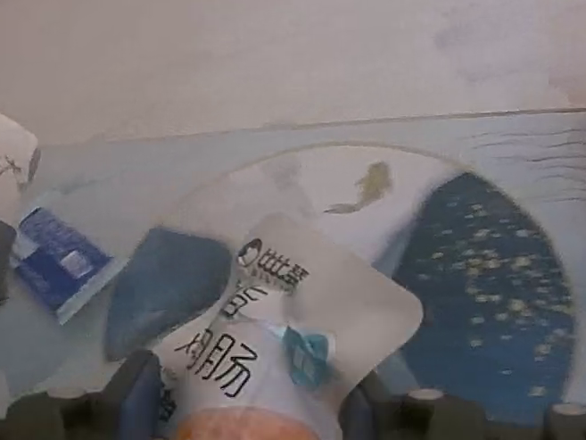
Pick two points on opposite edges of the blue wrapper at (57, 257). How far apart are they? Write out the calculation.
Physical span ≈ 4.5 cm
Edge pixels: (28, 290), (80, 233)
Apparent span = sqrt((80 - 28)^2 + (290 - 233)^2) = 77 px
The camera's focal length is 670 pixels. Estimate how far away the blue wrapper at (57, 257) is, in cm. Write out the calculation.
Depth = focal length * physical span / apparent span = 670 * 4.5 / 77 = 39.2 cm
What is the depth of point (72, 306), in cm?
34.8
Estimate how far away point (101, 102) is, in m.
0.498
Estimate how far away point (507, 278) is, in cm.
32.9
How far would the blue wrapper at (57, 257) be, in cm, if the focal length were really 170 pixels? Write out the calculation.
Depth = focal length * physical span / apparent span = 170 * 4.5 / 77 = 9.9 cm
